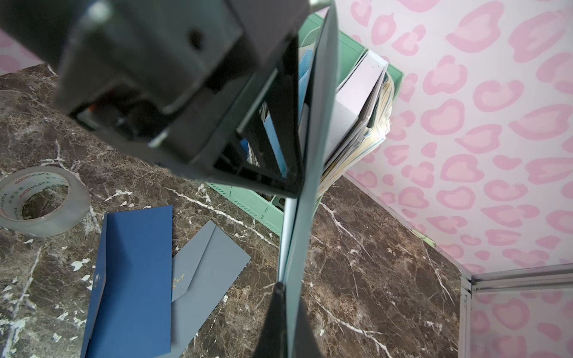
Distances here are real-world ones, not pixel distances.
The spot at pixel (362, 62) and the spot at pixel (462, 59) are 176 millimetres apart.
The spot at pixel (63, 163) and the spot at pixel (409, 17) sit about 678 millimetres from each other.
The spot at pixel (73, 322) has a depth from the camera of 288 millimetres.
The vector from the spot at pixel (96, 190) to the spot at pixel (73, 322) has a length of 198 millimetres.
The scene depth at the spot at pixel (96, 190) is 374 millimetres.
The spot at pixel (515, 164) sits 394 millimetres from the camera.
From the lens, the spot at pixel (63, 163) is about 377 millimetres away.
